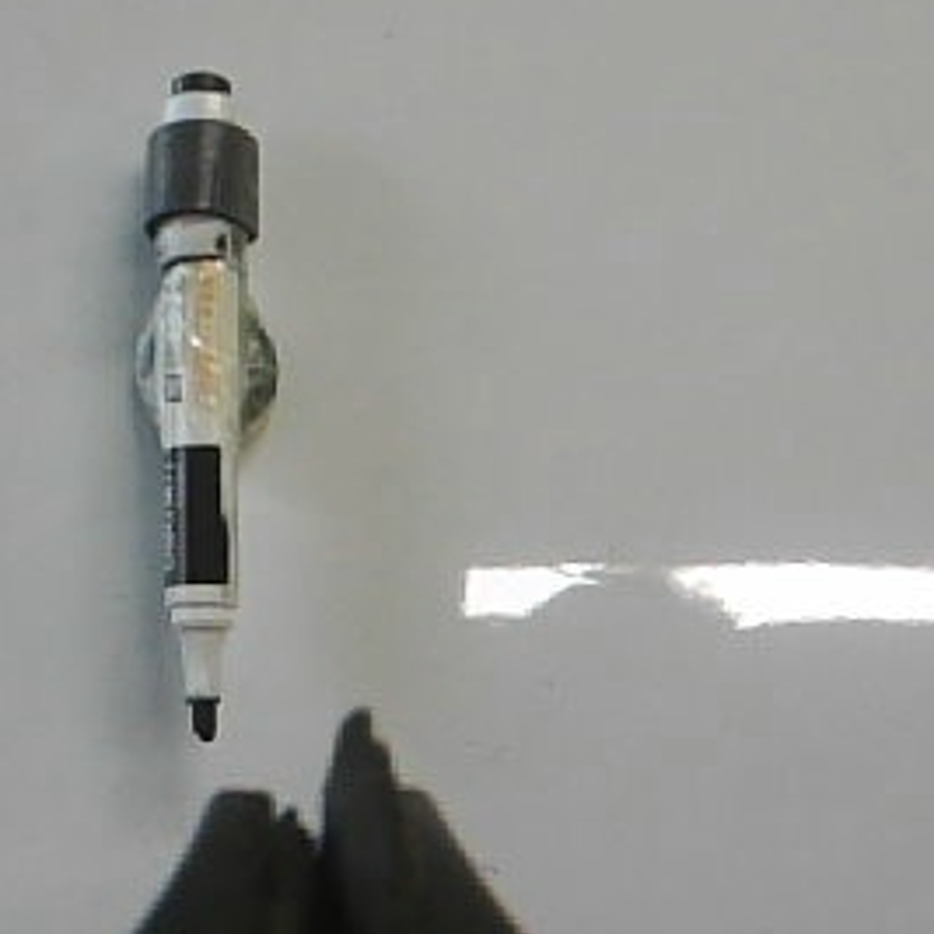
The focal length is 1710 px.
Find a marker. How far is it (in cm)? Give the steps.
Position in the image: (197, 393)
Edges: (208, 75), (208, 739)
Size in the image = 739 - 75 = 664 px
True size ≈ 13.8 cm
Depth = focal length × true size / size in the image = 1710 × 13.8 / 664 = 35.5 cm
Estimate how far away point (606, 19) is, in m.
0.383
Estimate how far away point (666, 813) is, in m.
0.359
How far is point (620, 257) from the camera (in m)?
0.376
